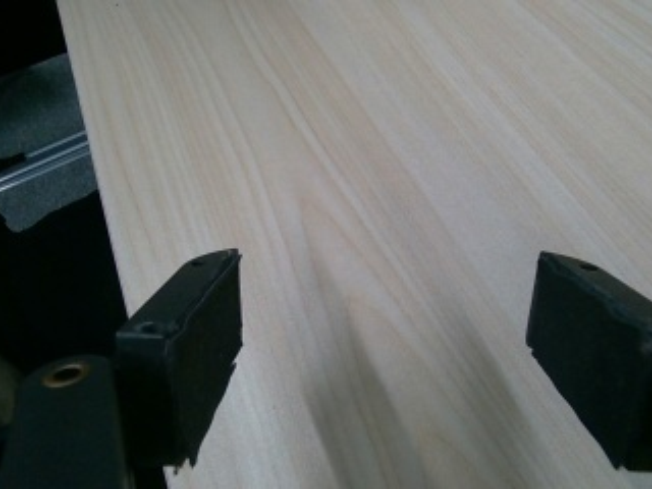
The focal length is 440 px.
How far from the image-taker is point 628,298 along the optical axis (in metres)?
0.070

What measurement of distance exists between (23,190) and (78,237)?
37.82 inches

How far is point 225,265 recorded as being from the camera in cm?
9.0

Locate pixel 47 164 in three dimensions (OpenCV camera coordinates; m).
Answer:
(-0.670, -0.194, 1.086)

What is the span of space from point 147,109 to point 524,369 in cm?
17.7

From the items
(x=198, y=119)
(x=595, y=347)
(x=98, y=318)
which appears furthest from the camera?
(x=98, y=318)

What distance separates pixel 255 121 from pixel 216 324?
11.5 centimetres

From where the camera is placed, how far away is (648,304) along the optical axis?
2.70 inches

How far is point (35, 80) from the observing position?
1228 mm

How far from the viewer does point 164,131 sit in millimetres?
185

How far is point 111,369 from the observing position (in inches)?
2.62

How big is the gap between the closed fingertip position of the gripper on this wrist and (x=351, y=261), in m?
0.032

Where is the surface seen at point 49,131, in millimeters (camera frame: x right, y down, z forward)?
(-694, -285, 1133)

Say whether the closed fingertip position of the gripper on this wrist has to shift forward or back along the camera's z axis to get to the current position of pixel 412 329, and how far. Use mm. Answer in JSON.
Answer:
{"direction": "forward", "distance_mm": 19}

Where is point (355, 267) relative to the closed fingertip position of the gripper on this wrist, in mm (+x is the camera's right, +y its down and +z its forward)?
(-3, 1, 31)

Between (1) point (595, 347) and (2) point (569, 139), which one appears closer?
(1) point (595, 347)

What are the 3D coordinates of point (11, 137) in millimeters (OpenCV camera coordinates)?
(-800, -272, 1148)

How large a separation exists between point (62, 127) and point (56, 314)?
105.6 cm

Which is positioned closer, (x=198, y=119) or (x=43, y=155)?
(x=198, y=119)

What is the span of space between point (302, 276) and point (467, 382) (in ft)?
0.195

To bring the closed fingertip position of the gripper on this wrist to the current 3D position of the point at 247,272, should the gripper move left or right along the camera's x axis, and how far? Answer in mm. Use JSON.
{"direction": "left", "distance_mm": 39}

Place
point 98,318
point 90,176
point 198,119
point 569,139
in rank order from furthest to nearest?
point 90,176, point 98,318, point 198,119, point 569,139

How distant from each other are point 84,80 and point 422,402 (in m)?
0.202

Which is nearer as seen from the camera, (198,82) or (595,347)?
(595,347)

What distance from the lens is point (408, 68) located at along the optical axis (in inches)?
6.95

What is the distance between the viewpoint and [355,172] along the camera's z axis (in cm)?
15.9

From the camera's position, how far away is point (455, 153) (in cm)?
15.5
